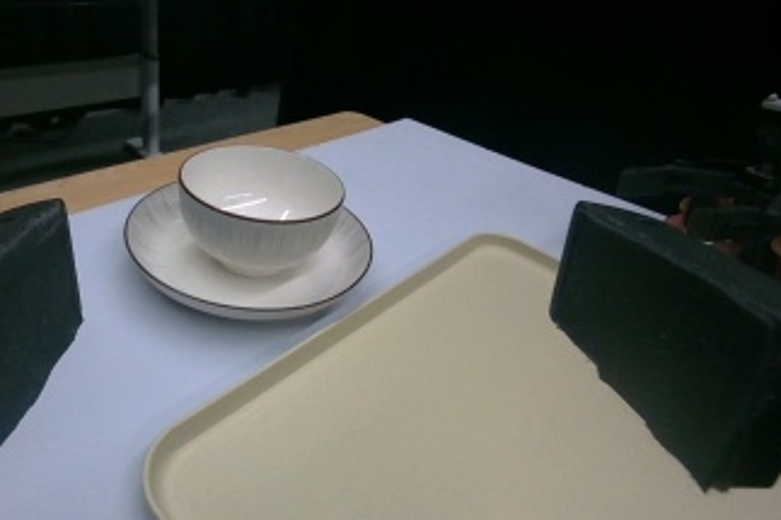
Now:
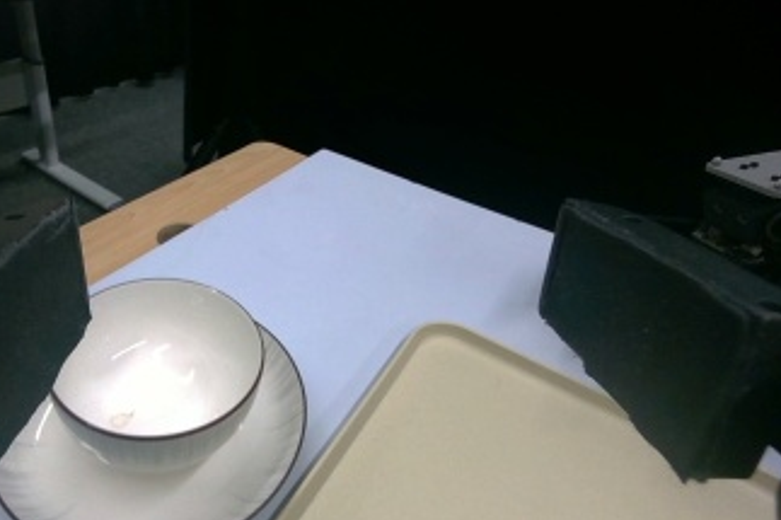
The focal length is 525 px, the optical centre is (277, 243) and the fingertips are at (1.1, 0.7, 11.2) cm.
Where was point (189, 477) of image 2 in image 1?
[283, 284]
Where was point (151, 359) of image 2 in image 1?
[252, 207]
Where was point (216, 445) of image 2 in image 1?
[300, 250]
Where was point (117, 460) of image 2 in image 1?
[227, 238]
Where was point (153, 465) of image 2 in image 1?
[253, 252]
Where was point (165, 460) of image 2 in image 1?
[262, 247]
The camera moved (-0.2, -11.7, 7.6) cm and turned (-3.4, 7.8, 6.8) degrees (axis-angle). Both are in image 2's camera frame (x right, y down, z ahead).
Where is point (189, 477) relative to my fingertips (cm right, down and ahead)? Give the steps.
Same point in image 1: (283, 284)
Lens distortion: small
Corrected for the turn = (283, 284) rotated by (3.4, -7.8, -6.8) degrees = (214, 256)
Parallax in y = 256 - 477 = -221 px
Pixels from centre = 256 - 243 = 13 px
Depth = (focal length * move down - pixels from centre * move ahead) / parallax = (525 * (-11.7) - 13 * 7.6) / (-221) = (-6142.5 - 98.8) / (-221) = -6241.3 / (-221) = 28.2 cm
Right of the camera = (x - centre x) * depth / focal length = (189 - 277) * 28.2 / 525 = -4.7 cm
Down from the camera = (y - centre y) * depth / focal length = (477 - 243) * 28.2 / 525 = 12.6 cm
Offset = (right, down, depth) - fingertips = (-4.7, 12.6, 28.2) - (1.1, 0.7, 11.2) = (-5.8, 11.9, 17.0) cm
Between the fingers? no
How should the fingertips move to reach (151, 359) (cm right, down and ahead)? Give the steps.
Same point in image 1: (252, 207)
Lens distortion: small
Corrected for the turn = (252, 207) rotated by (3.4, -7.8, -6.8) degrees = (173, 182)
Parallax in y = 182 - 359 = -177 px
Pixels from centre = 182 - 243 = -61 px
Depth = (focal length * move down - pixels from centre * move ahead) / parallax = (525 * (-11.7) - (-61) * 7.6) / (-177) = (-6142.5 - (-463.6)) / (-177) = -5678.9 / (-177) = 32.1 cm
Right of the camera = (x - centre x) * depth / focal length = (151 - 277) * 32.1 / 525 = -7.7 cm
Down from the camera = (y - centre y) * depth / focal length = (359 - 243) * 32.1 / 525 = 7.1 cm
Offset = (right, down, depth) - fingertips = (-7.7, 7.1, 32.1) - (1.1, 0.7, 11.2) = (-8.8, 6.4, 20.9) cm
Between the fingers? no
